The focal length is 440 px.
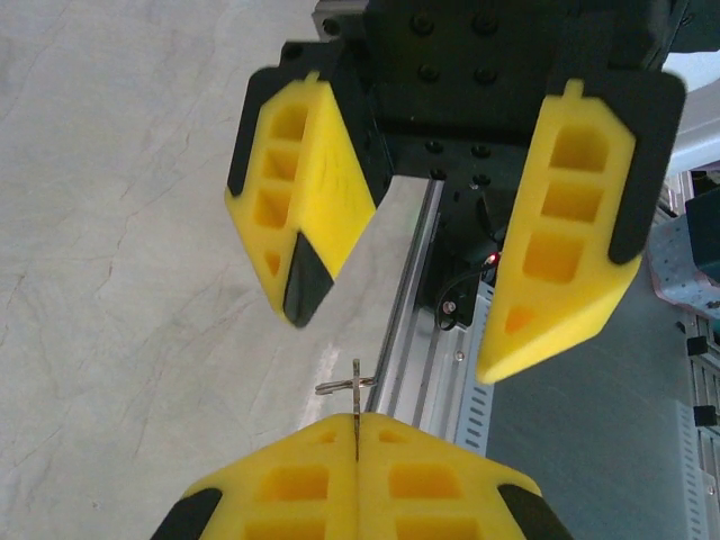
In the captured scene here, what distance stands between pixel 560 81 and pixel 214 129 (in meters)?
0.378

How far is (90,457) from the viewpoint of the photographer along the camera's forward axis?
287mm

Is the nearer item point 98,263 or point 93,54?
point 98,263

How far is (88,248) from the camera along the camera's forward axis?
329 mm

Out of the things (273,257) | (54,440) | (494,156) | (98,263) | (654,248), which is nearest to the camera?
(273,257)

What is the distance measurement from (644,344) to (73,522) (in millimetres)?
698

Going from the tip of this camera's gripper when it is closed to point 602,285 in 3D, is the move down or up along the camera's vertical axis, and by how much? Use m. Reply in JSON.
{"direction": "up", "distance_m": 0.032}

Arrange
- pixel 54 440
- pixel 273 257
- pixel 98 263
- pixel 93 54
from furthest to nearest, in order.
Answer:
pixel 93 54 → pixel 98 263 → pixel 54 440 → pixel 273 257

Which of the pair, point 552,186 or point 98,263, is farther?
point 98,263

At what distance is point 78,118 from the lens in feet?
1.171

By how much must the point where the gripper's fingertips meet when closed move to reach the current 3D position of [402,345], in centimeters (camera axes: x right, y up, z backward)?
(4.7, -3.8, -34.2)

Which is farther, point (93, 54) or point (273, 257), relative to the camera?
point (93, 54)

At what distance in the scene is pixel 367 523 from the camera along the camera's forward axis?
2.21 inches

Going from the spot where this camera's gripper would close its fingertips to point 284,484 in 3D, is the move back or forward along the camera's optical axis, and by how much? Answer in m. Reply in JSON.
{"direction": "back", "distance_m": 0.022}

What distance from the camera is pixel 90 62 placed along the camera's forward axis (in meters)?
0.378

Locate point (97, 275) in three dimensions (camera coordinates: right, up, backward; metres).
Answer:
(-0.190, -0.003, -0.326)

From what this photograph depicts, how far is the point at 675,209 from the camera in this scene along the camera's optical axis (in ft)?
2.616

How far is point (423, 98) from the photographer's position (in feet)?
0.445

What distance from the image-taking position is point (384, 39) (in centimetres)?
12.2

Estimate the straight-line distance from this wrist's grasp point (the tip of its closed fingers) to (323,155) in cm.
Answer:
7.1

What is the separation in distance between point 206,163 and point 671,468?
67.3 cm

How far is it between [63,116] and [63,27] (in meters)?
0.091

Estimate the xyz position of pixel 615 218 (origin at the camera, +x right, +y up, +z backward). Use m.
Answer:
(0.052, 0.010, -0.087)

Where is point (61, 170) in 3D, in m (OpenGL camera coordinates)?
(-0.226, 0.078, -0.338)

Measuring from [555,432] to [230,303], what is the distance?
0.385m

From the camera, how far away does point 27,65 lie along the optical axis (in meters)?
0.352

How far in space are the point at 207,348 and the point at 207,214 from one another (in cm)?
11.7
